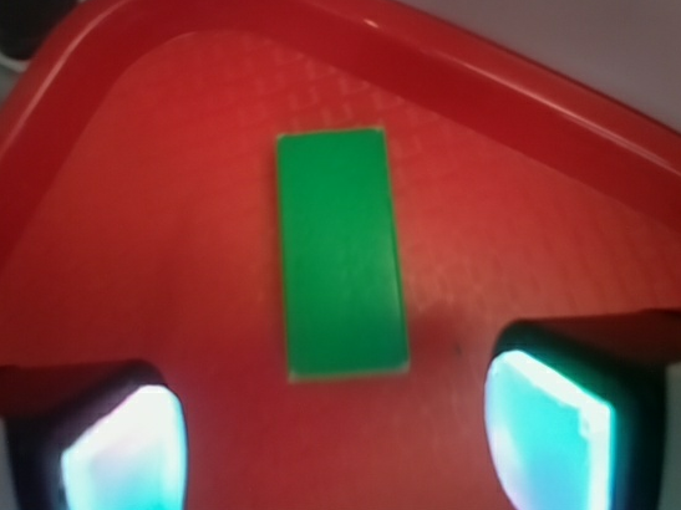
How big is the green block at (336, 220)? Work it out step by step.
Real size ≈ 6.0 cm
Opposite edges: (329, 132), (349, 374)
Size in pixels = √((349 − 329)² + (374 − 132)²) = 243 px
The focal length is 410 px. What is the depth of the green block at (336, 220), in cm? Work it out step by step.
Depth = focal length × real size / size in pixels = 410 × 6.0 / 243 = 10.1 cm
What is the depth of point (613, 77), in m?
0.103
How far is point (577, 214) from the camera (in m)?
0.113
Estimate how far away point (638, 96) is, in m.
0.105
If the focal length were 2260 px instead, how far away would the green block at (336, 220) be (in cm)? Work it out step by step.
Depth = focal length × real size / size in pixels = 2260 × 6.0 / 243 = 55.8 cm
